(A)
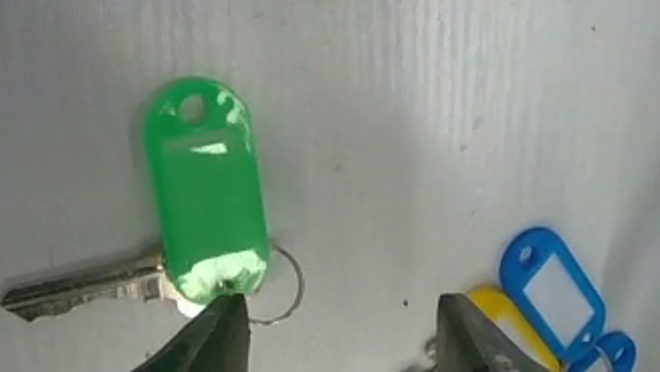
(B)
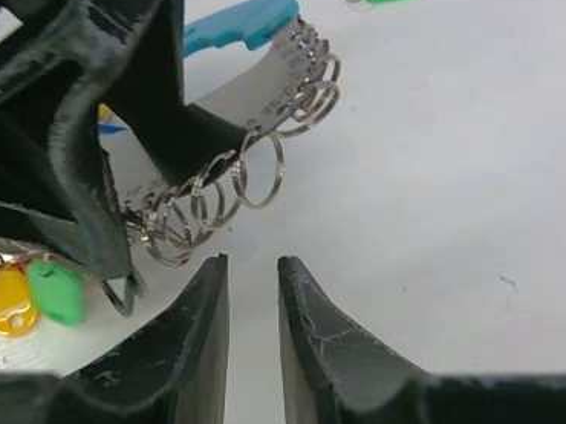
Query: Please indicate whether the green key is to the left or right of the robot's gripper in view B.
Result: left
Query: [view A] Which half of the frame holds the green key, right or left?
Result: left
